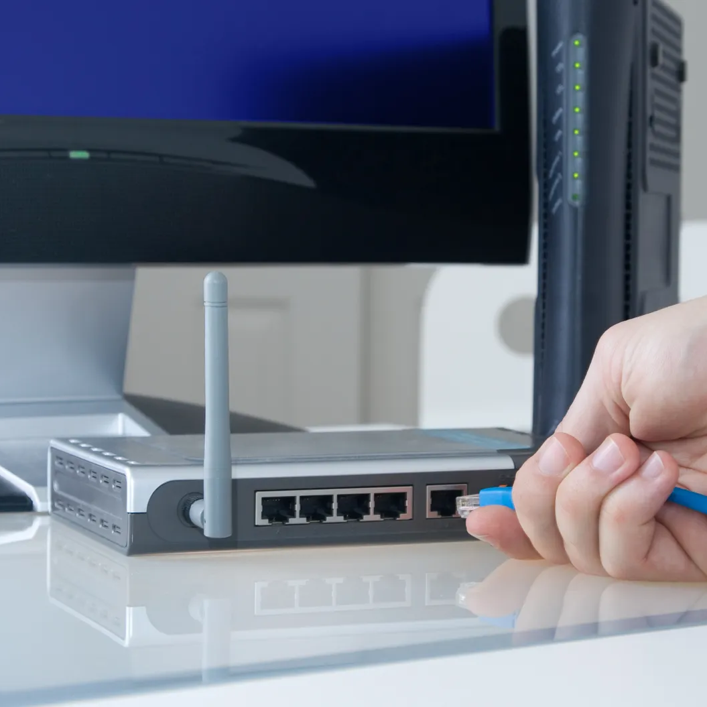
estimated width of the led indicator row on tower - 0.007 m
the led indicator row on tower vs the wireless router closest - the wireless router
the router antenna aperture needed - 0.009 m
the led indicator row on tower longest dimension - 0.080 m
